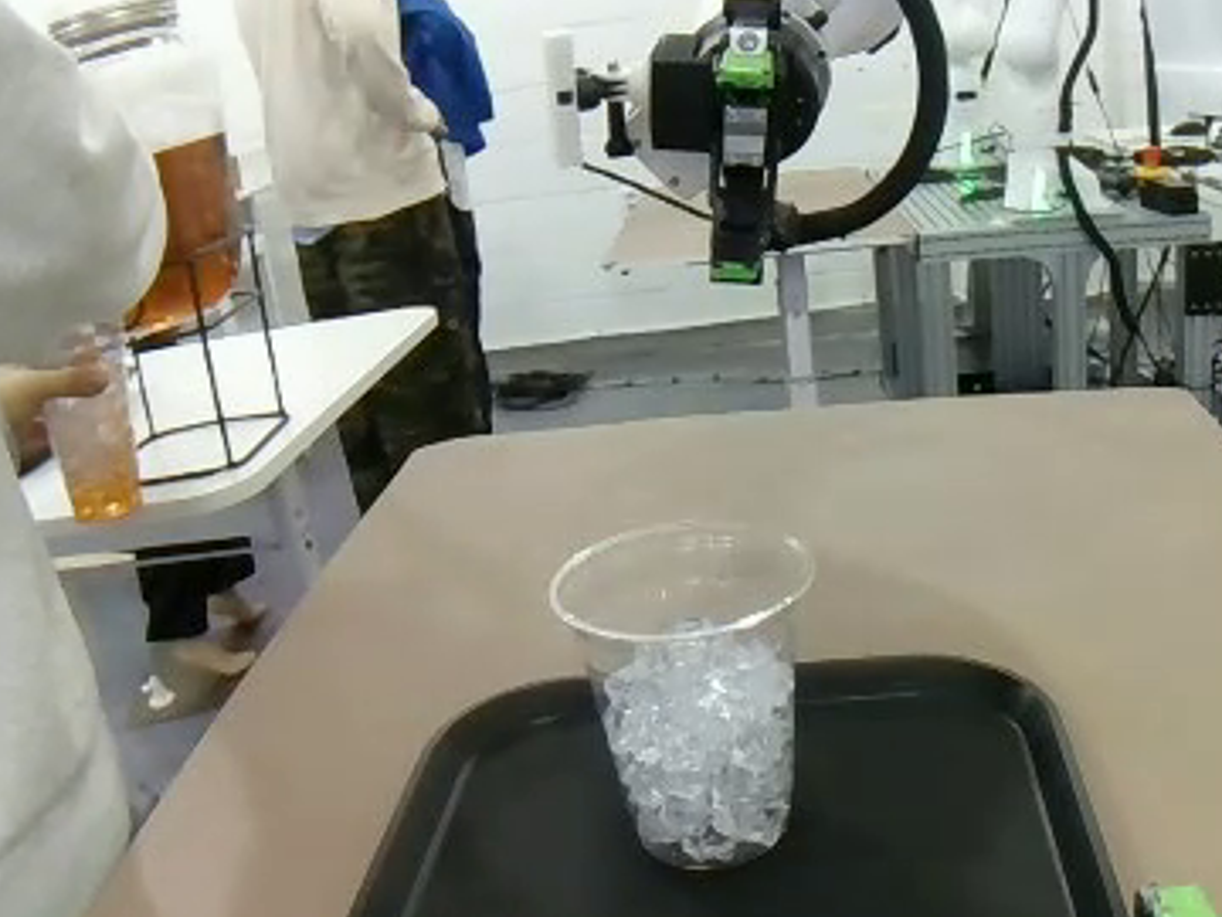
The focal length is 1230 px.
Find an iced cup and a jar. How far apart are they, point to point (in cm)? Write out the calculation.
Iced cup: pixel (717, 650), depth ≈ 39.0 cm
Jar: pixel (164, 90), depth ≈ 81.6 cm
Difference across the image ≈ 59.5 cm
Depth difference = 81.6 - 39.0 = 42.6 cm
Straight-line distance = sqrt(difference across the image^2 + depth difference^2) = sqrt(59.5^2 + 42.6^2) = 73.2 cm
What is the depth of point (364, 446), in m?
2.252
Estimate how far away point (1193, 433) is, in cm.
80.3
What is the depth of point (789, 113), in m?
0.606
